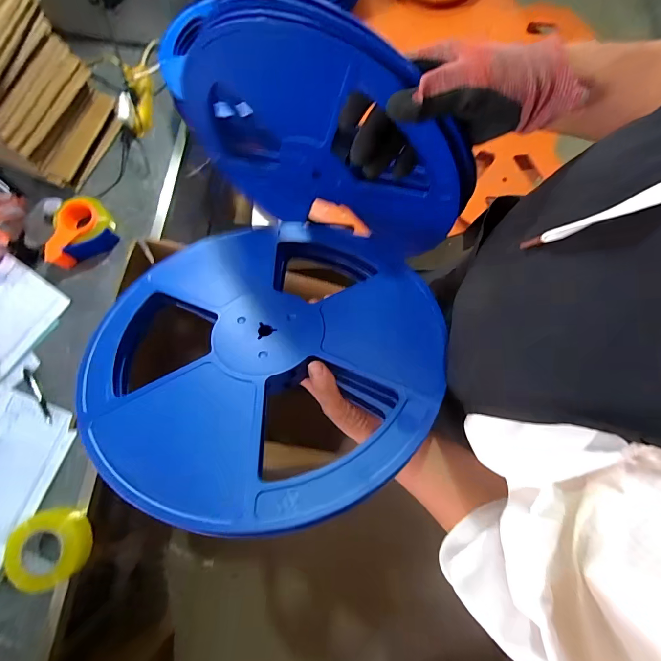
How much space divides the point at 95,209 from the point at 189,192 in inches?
27.64

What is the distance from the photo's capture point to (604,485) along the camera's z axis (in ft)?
0.530

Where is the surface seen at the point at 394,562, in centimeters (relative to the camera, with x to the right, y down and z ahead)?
(26.1, 94.0, 147.8)

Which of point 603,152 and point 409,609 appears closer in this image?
point 603,152

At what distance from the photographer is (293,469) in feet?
2.227

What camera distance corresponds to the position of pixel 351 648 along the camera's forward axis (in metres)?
1.234

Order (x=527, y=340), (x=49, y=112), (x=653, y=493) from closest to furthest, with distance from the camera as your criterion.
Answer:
1. (x=653, y=493)
2. (x=527, y=340)
3. (x=49, y=112)

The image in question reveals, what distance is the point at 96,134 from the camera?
91.9 centimetres

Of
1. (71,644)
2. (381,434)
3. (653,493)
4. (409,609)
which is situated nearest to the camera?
(653,493)

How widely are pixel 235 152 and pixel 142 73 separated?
716 mm

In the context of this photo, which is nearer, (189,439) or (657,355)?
(657,355)

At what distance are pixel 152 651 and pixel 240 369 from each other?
1.126m

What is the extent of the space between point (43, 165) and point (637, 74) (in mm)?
1088

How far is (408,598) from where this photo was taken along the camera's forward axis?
1.388 meters

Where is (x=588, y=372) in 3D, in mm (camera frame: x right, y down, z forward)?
(125, 20, 176)

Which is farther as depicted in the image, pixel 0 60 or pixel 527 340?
pixel 0 60

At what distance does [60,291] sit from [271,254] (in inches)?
28.62

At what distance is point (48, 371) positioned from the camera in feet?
2.688

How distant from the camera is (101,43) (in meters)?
1.019

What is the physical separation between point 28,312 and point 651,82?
110.9 cm

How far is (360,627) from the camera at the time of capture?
1289mm

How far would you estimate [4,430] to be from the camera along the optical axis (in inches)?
31.08

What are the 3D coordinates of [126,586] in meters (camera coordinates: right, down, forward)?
(-0.605, 0.760, 1.081)
